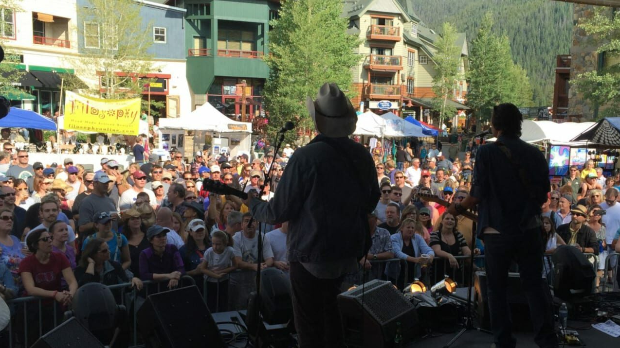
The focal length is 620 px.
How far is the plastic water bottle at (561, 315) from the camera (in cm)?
512.9
